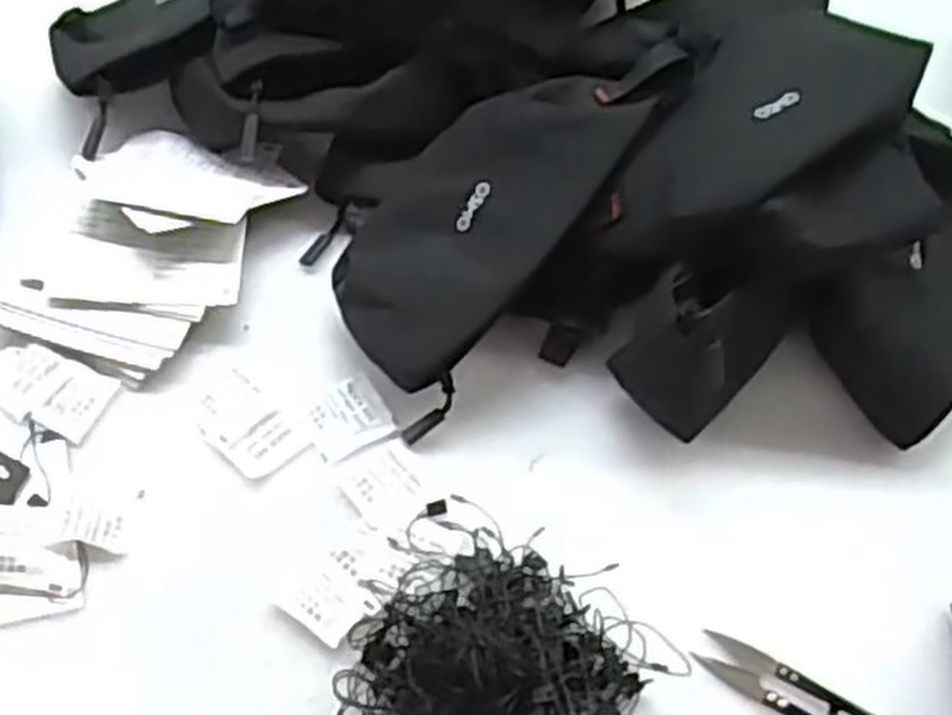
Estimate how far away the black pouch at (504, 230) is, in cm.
52.1
